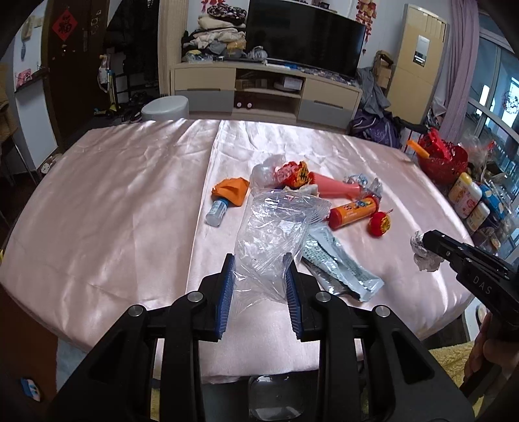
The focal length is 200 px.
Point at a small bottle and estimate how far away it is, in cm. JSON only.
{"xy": [213, 218], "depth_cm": 24.1}
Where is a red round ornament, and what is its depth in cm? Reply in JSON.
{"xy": [379, 224], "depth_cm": 25.7}
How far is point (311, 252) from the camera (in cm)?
22.1
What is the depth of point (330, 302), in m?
0.071
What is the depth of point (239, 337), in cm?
15.9
